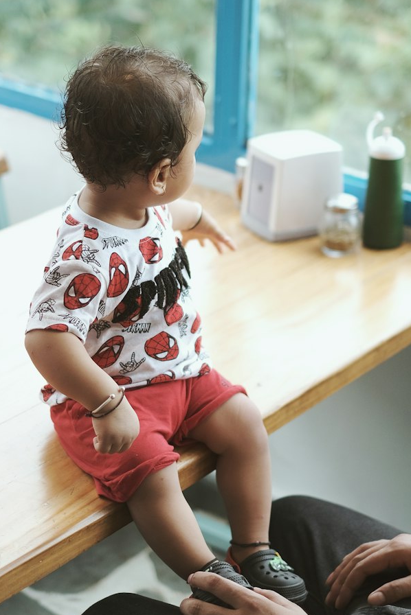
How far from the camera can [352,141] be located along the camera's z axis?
2075 millimetres

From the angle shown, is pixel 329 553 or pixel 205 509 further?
pixel 205 509

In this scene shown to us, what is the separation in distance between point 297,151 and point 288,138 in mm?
62

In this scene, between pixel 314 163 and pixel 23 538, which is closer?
pixel 23 538

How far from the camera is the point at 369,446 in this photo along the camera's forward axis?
7.10 ft

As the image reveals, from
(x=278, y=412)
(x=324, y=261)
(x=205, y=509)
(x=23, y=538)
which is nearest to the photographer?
(x=23, y=538)

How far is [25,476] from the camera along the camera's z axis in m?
1.27

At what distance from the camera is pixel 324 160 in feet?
6.29

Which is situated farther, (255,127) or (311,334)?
(255,127)

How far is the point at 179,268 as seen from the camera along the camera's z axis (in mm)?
1386

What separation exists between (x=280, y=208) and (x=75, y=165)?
0.66 m

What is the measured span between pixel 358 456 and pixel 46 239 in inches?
30.7

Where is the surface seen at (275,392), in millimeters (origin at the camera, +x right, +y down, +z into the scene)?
(95, 116, 1484)

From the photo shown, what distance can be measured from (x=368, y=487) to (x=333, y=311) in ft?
1.99

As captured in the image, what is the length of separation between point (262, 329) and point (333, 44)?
0.67 meters

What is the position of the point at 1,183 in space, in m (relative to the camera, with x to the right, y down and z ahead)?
(-0.40, -0.24, 2.10)

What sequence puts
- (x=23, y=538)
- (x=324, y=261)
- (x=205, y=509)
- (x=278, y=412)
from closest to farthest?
(x=23, y=538) → (x=278, y=412) → (x=324, y=261) → (x=205, y=509)

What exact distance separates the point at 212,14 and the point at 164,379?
1057 millimetres

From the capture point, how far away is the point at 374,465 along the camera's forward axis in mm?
2169

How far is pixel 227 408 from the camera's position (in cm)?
138

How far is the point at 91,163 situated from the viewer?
1260 millimetres

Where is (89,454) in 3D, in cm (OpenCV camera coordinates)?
(-14, 17, 128)

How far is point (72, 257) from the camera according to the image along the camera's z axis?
49.6 inches
